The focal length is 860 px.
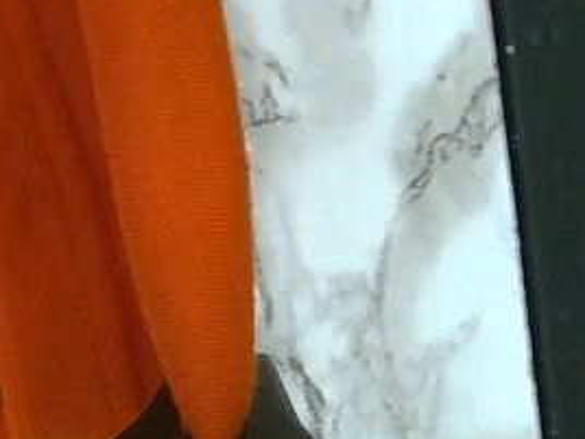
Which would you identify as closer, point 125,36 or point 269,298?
point 125,36

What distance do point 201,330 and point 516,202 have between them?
0.150 metres

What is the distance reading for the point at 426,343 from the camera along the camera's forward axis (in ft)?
0.766

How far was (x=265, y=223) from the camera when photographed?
0.713ft

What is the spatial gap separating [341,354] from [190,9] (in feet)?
0.404

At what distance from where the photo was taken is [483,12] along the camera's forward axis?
0.784ft

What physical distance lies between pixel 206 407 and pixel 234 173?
0.109 ft

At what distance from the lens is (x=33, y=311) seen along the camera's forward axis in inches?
6.75

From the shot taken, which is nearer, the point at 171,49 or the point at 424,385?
the point at 171,49

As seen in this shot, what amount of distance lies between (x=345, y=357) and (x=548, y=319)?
0.211 feet

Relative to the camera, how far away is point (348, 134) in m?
0.225

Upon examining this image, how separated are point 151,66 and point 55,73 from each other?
0.055 metres

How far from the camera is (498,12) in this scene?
0.793 feet

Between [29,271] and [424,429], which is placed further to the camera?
[424,429]

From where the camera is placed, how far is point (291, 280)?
22.0 centimetres

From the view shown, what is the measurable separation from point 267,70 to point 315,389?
0.083 m

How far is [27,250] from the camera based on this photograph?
173 mm

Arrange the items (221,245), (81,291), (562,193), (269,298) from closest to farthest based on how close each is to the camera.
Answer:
(221,245), (81,291), (269,298), (562,193)

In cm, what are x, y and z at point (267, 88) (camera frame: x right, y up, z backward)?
(-0.6, 3.3, -21.7)

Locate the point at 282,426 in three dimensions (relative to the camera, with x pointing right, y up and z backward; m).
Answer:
(-0.001, -0.026, -0.106)

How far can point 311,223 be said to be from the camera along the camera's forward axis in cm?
22.2

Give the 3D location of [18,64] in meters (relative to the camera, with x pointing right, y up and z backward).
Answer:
(-0.055, 0.031, -0.171)

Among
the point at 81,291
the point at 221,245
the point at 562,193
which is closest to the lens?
the point at 221,245
